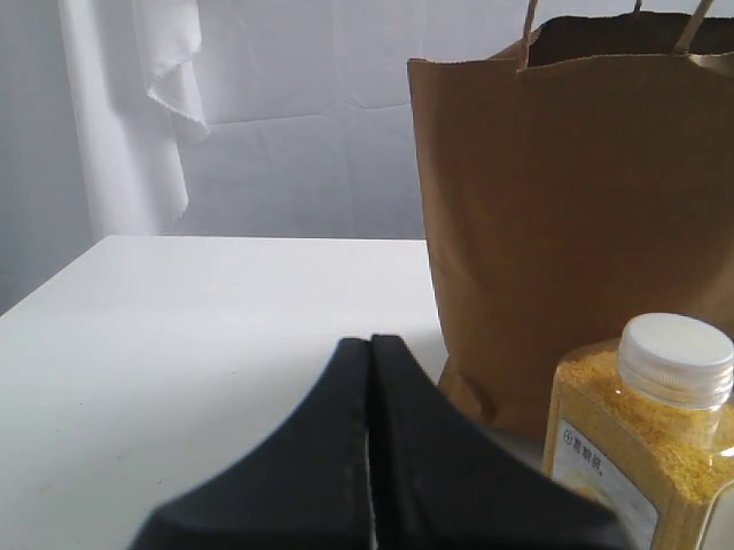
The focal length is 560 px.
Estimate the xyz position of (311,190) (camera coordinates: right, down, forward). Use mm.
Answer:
(-85, -94, 897)

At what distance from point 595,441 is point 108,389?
0.36m

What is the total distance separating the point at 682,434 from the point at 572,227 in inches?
4.19

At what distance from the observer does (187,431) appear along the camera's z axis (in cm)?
39.9

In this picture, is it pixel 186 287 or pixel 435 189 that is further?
pixel 186 287

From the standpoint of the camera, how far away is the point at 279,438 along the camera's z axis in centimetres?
7.6

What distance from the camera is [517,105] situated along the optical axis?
0.839 ft

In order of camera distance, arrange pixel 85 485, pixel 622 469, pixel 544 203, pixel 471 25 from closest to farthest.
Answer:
1. pixel 622 469
2. pixel 544 203
3. pixel 85 485
4. pixel 471 25

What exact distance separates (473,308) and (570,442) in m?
0.10

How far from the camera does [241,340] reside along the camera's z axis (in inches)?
19.45

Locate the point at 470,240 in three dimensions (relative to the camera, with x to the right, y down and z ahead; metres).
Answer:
(0.058, -0.005, 0.309)

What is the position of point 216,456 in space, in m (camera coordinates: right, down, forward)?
(-0.098, 0.137, 0.376)

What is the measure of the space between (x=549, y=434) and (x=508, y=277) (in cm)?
8.3

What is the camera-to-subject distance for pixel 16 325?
527 mm

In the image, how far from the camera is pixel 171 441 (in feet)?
1.28

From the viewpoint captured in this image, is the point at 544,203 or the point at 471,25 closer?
the point at 544,203

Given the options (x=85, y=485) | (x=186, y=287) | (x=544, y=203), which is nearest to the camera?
(x=544, y=203)

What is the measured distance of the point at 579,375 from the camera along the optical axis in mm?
239

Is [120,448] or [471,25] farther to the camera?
[471,25]

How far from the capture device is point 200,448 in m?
0.38

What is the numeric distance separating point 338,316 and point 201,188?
0.47m

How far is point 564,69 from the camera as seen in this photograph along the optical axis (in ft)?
0.79

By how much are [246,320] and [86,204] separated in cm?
45.1
